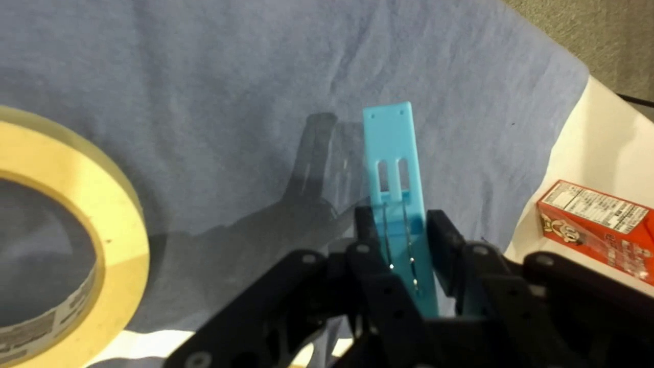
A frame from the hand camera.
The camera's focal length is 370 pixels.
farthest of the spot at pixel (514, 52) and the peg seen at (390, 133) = spot at pixel (514, 52)
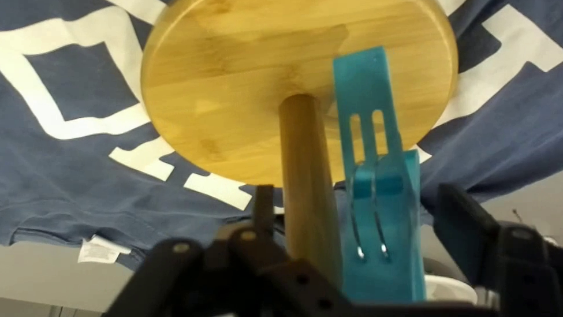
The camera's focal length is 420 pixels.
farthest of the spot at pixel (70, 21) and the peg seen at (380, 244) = spot at pixel (70, 21)
